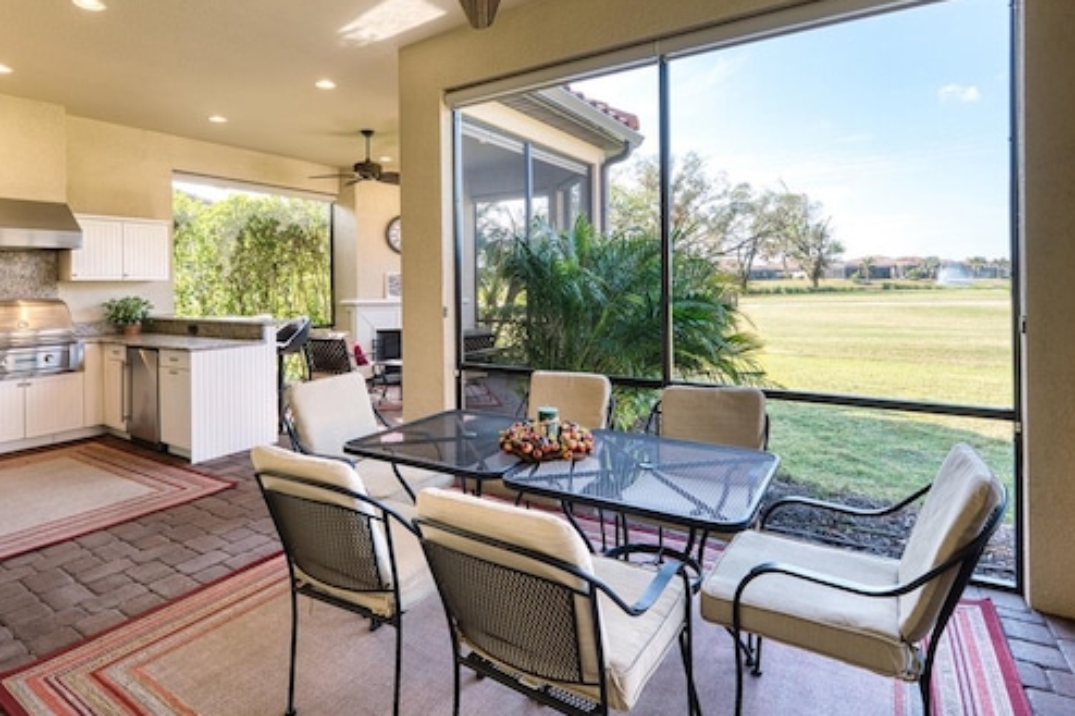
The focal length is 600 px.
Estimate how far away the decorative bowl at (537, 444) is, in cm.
232.8
